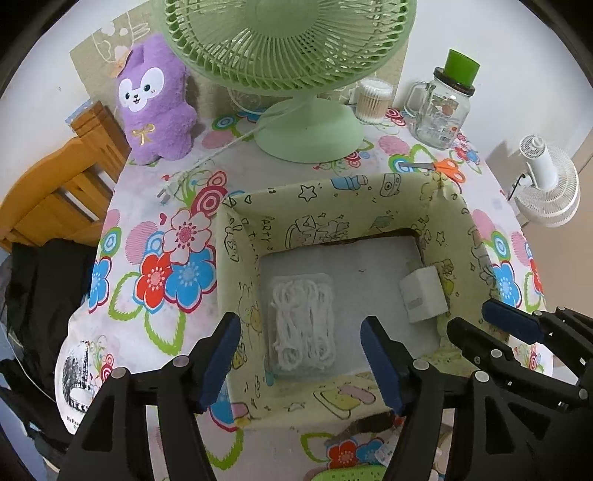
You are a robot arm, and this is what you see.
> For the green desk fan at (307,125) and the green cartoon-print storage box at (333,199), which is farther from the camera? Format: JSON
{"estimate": "green desk fan"}
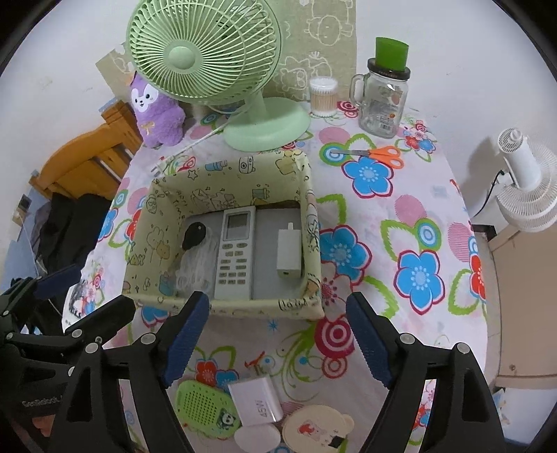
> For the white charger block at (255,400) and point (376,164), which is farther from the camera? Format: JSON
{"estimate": "point (376,164)"}
